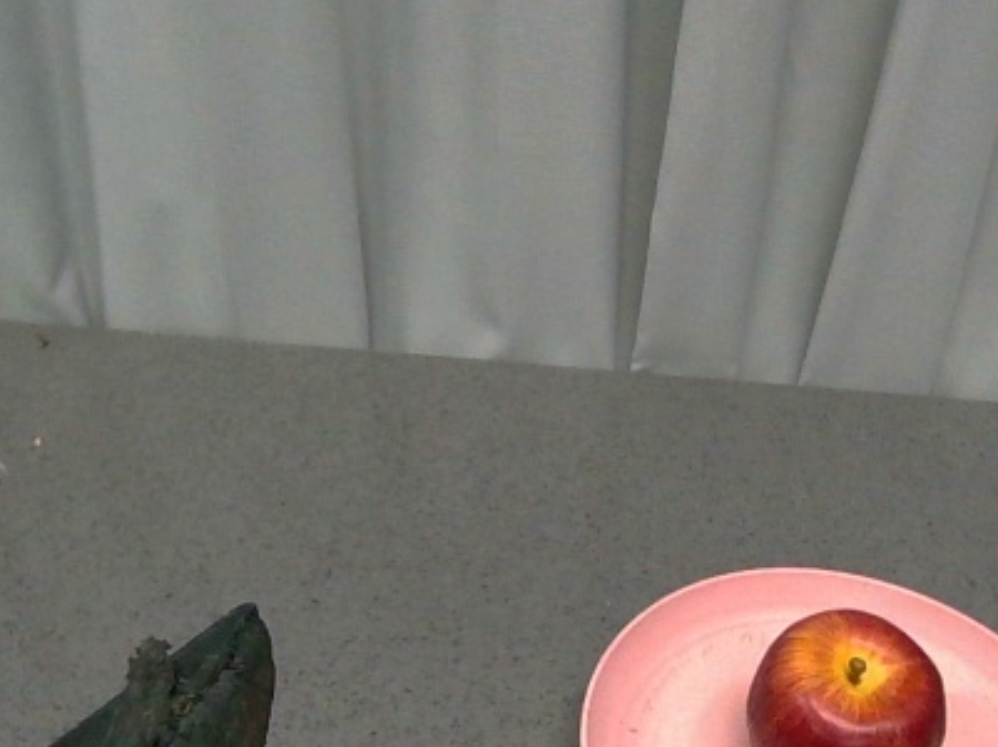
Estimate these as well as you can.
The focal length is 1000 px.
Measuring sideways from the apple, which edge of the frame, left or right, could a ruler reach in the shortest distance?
right
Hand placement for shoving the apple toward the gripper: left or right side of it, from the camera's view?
right
